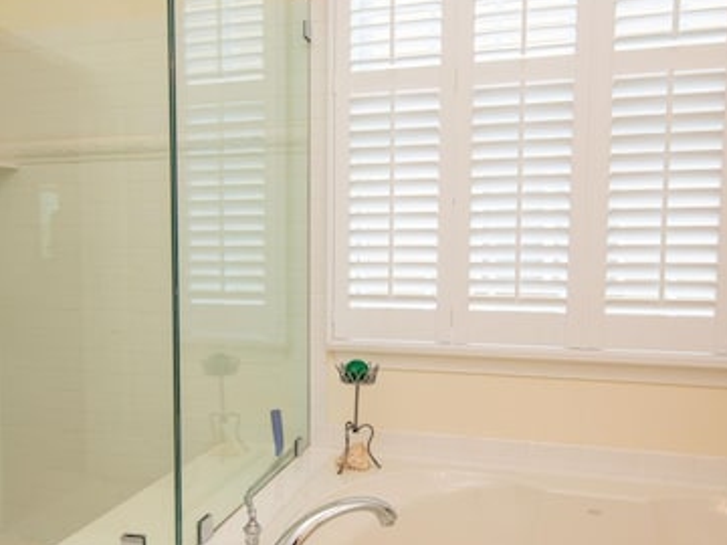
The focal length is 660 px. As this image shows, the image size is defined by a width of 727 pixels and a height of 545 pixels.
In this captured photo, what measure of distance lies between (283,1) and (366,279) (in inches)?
32.0

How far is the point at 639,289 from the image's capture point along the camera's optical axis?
180 cm

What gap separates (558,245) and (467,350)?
381 millimetres

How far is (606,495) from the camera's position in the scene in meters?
1.72

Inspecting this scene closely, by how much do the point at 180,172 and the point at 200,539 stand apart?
0.77m

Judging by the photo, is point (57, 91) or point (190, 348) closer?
point (190, 348)

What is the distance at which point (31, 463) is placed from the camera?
197 centimetres

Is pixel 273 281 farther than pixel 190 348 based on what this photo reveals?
Yes

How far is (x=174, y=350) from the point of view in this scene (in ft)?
4.39

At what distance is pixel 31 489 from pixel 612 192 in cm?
189

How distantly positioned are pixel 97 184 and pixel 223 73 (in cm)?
61

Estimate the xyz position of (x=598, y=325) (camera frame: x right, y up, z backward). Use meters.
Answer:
(0.63, -0.15, -1.83)

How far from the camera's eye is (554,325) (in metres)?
1.86

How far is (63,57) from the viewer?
1994mm

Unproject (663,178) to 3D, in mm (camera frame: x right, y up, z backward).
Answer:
(767, 238, -1782)

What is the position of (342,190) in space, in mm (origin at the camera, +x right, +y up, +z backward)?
(-68, 240, -1990)

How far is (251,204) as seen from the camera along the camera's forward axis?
1692mm

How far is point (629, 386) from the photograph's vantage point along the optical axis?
1.85 m

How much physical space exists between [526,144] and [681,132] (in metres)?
0.38

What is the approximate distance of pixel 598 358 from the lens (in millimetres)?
1837
